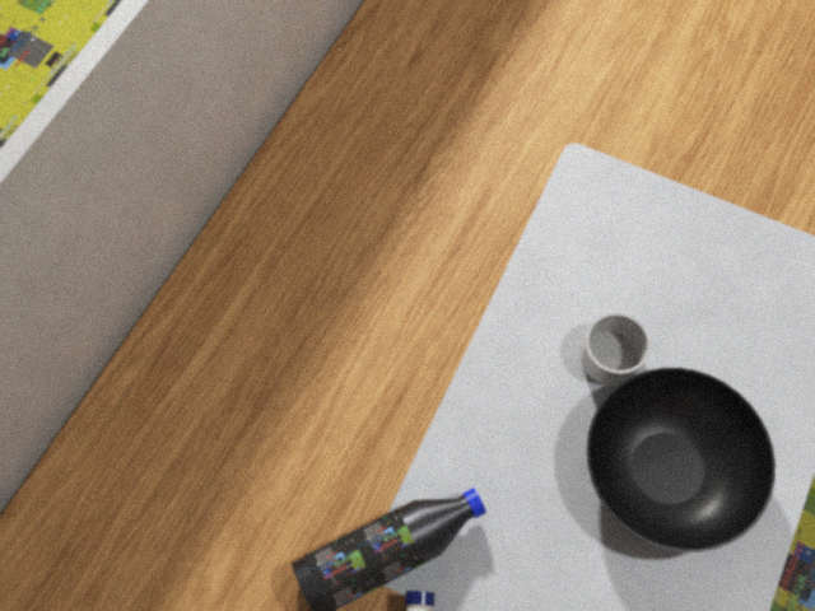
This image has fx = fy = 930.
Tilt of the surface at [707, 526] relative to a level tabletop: 43°
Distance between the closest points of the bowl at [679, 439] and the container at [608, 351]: 9 mm
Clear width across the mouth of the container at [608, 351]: 64 mm
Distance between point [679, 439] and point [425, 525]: 301 mm
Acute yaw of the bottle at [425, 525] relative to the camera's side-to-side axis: 27°
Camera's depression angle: 68°
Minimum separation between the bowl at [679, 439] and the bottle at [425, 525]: 112 mm
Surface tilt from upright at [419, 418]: 90°
